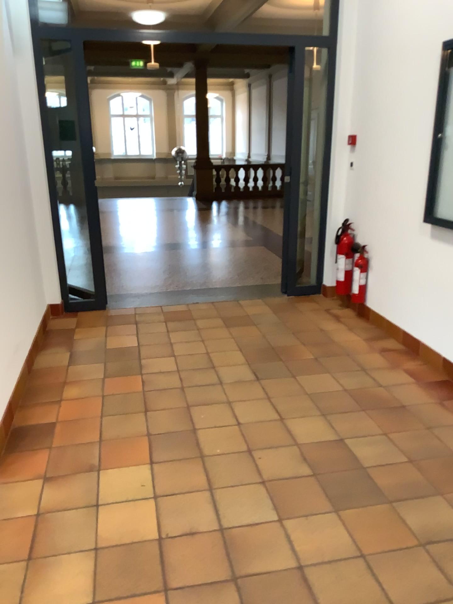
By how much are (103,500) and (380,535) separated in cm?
118

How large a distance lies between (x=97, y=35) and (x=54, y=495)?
137 inches

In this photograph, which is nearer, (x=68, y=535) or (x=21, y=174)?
(x=68, y=535)

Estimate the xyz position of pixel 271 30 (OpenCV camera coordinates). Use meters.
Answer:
(0.40, -2.28, 4.28)

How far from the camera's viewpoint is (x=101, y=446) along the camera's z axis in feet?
8.46

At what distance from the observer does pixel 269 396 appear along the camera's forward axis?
309cm

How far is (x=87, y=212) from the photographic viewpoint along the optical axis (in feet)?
14.4

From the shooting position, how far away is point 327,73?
4.49 metres

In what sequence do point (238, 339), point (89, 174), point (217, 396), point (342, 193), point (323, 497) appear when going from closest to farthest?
point (323, 497), point (217, 396), point (238, 339), point (89, 174), point (342, 193)

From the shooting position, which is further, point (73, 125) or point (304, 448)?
point (73, 125)

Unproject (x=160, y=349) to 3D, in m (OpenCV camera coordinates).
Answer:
(-0.50, 0.41, 3.78)

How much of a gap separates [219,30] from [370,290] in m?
2.56

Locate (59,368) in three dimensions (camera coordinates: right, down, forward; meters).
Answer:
(-1.16, 0.50, 3.44)

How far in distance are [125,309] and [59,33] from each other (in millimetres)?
2352

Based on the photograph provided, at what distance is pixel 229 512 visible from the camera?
83.7 inches

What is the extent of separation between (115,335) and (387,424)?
88.0 inches

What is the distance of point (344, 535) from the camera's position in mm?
2008

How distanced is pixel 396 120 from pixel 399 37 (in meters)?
0.57

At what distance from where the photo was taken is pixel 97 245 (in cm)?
458

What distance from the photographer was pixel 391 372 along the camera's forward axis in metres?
3.39

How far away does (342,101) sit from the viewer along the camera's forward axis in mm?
4508

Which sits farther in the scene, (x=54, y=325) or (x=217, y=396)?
(x=54, y=325)

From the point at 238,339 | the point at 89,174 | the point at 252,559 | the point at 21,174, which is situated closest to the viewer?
the point at 252,559
